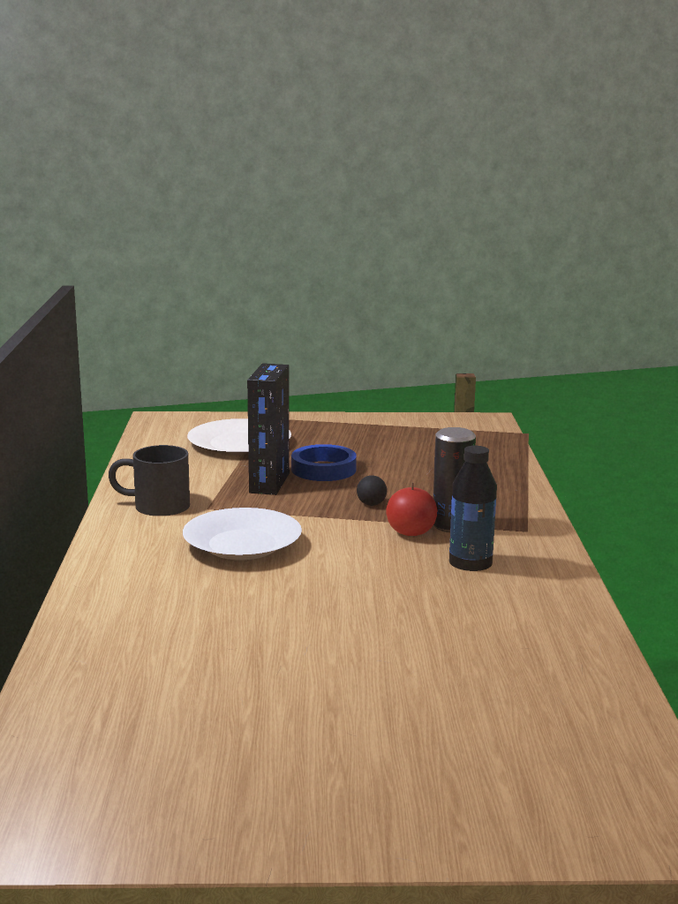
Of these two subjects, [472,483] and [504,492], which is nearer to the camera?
[472,483]

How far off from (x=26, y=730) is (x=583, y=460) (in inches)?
132.22

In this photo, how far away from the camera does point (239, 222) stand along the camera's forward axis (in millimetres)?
4665

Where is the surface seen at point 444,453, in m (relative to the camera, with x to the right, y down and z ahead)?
(0.138, 0.002, 1.528)

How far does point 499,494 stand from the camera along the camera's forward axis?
169.7 cm

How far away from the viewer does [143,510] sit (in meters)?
1.613

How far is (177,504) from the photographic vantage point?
63.48 inches

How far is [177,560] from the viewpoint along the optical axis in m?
1.473

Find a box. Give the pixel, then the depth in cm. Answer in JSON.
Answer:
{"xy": [268, 428], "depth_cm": 165.3}

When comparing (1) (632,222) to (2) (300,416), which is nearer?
(2) (300,416)

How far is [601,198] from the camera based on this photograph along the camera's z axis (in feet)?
16.749

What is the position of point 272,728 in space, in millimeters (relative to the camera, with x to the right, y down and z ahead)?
(-64, 264, 1115)

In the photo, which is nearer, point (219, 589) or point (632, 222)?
point (219, 589)

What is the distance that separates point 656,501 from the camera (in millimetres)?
3867

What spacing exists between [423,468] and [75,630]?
0.679m

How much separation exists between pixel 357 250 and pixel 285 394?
3242 millimetres

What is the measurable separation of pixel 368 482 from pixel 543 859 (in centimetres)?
75.7

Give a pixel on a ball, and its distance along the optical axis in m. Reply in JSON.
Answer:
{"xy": [372, 490], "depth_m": 1.627}

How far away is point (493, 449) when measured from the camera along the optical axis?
6.181 feet
